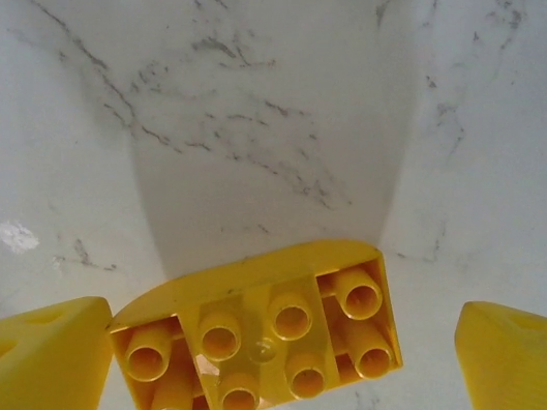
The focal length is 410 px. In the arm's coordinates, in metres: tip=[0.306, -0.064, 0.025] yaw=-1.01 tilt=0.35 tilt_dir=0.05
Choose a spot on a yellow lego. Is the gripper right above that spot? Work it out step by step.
Yellow lego: pixel (233, 341)
Where the gripper would land: (285, 321)
Offset right in the image ≈ -0.012 m
Offset up in the image ≈ -0.001 m
Image right, in the arm's axes = (cos(yaw), sin(yaw)) = (cos(-1.01), sin(-1.01)) = (0.532, -0.847)
Image up, in the arm's axes = (-sin(yaw), cos(yaw)) = (0.847, 0.532)
Move = offset right · image right + offset up · image up = -0.012 · (0.532, -0.847) + (-0.001) · (0.847, 0.532) = (-0.007, 0.010) m
Goal = tip + move = (0.306, -0.064) + (-0.007, 0.010) = (0.299, -0.054) m
Distance to move = √((-0.007)² + 0.010²) = 0.012 m
Lined up (within 0.02 m)? 0.012 < 0.02, so yes
